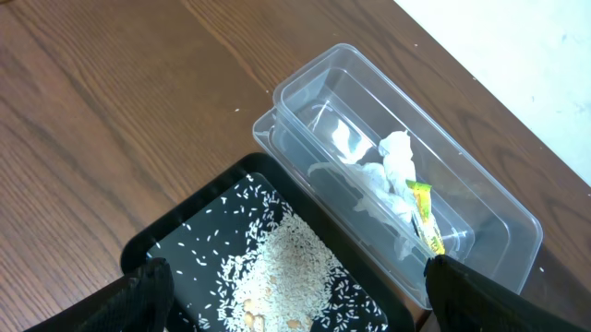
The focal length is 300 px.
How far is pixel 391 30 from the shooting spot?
55.0cm

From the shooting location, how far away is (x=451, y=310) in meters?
0.08

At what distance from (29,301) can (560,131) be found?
2.534ft

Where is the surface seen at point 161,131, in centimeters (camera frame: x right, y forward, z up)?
(-16.8, 36.8, 4.4)

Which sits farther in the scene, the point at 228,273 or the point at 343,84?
the point at 343,84

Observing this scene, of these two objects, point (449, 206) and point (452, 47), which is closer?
point (449, 206)

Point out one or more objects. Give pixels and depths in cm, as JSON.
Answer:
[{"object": "black tray", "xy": [185, 241], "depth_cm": 32.8}, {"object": "rice", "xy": [287, 267], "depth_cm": 34.5}, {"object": "tub", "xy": [500, 212], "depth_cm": 35.8}]

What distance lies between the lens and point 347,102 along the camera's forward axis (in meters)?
0.42

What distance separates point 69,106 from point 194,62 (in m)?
0.16

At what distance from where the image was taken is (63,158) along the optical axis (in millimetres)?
328

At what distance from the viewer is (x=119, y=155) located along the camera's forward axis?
344mm

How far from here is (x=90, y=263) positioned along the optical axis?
299 millimetres

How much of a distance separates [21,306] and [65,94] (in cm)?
23.1

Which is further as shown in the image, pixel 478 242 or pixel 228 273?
pixel 478 242

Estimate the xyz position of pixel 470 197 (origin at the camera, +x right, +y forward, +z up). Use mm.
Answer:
(220, 380, -39)

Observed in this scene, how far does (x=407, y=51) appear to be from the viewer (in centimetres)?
54.1

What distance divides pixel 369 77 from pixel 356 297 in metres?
0.27

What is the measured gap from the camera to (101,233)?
1.019 ft
